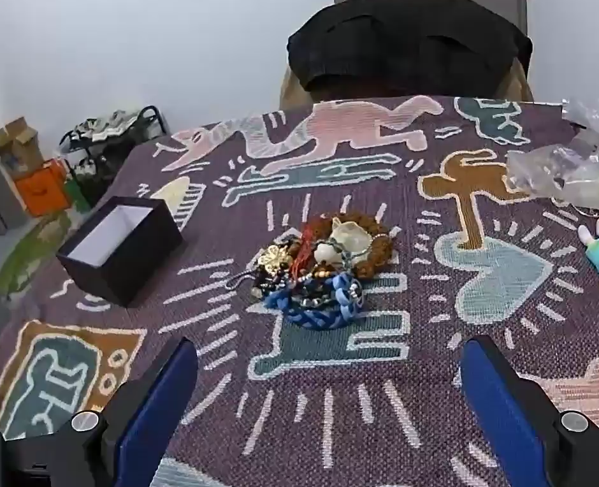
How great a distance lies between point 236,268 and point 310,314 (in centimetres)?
11.8

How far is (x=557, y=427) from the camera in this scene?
0.210 ft

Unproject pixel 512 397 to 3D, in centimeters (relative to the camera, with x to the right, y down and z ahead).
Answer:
(4.9, 3.6, 7.7)

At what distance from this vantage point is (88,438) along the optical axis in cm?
6.8

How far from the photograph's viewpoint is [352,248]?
0.375 metres

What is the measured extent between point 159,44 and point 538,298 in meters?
2.004

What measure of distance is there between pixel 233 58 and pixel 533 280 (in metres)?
1.805

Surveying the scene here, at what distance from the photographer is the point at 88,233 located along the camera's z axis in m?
0.446

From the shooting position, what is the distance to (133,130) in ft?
6.137

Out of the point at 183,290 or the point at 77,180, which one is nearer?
the point at 183,290

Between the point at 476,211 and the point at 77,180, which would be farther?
the point at 77,180

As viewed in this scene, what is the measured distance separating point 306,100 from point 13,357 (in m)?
0.694

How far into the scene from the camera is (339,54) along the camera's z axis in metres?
0.712

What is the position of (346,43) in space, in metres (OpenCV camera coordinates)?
(0.089, -0.400, 0.711)

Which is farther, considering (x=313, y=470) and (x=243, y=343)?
(x=243, y=343)

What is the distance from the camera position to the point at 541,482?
56 millimetres

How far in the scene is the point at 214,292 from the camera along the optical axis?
1.263 ft
